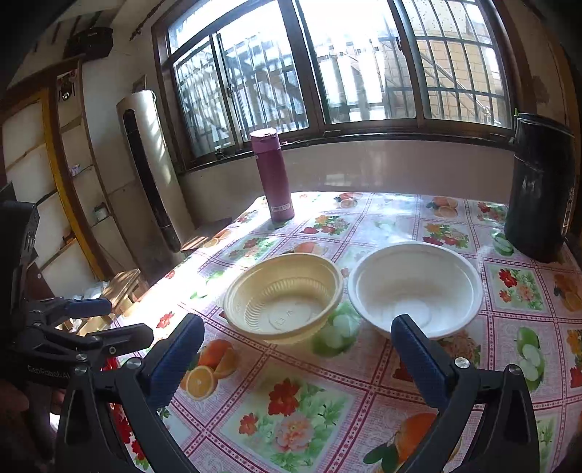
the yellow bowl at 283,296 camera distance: 31.5 cm.
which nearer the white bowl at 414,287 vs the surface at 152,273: The white bowl at 414,287.
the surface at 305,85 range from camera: 111.6 cm.
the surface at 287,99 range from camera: 123.3 cm.
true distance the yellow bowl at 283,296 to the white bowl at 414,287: 18.1 cm.
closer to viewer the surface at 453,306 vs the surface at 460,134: The surface at 453,306.
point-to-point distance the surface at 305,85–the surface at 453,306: 142.8 cm.
